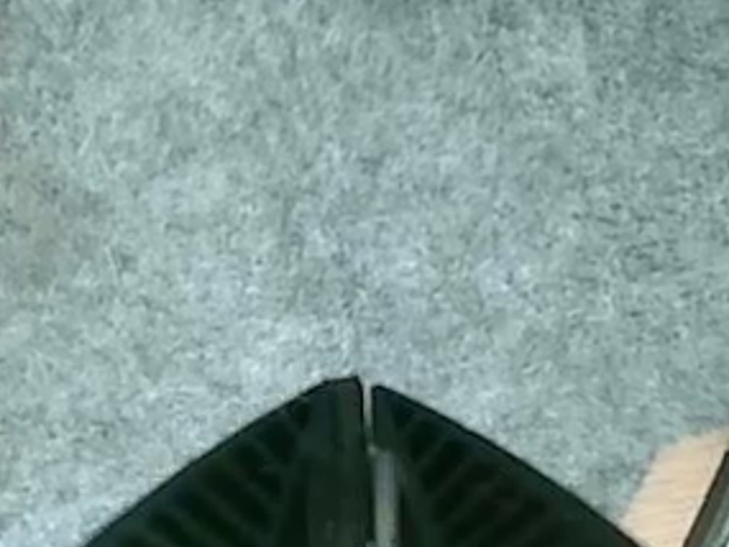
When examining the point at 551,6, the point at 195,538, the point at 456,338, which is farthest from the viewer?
the point at 456,338

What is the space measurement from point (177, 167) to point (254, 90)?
19 millimetres

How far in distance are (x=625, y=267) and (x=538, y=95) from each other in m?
0.03

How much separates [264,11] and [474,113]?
3.7cm

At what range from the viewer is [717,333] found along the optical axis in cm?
20.0

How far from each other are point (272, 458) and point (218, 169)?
0.08 metres

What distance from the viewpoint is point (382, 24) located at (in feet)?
0.58

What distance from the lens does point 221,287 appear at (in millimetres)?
200

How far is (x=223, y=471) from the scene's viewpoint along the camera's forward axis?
0.378 ft

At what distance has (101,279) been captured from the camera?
201mm

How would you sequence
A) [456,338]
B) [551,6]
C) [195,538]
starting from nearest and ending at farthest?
1. [195,538]
2. [551,6]
3. [456,338]

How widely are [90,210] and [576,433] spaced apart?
9.4 centimetres

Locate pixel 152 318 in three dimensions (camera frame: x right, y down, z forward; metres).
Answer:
(-0.037, 0.008, 0.204)

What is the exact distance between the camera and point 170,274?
0.20 metres

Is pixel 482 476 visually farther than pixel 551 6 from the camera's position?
No

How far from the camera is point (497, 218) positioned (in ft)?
0.63

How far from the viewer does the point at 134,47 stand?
0.18m

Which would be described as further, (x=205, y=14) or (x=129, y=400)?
(x=129, y=400)

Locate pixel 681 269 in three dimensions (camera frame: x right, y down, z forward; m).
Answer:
(0.054, -0.001, 0.195)

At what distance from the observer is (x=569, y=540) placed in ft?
0.34

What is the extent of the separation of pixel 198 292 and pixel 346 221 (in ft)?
0.10

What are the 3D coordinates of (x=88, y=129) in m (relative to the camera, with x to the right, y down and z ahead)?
(-0.044, -0.023, 0.188)

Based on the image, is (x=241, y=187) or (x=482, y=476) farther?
(x=241, y=187)
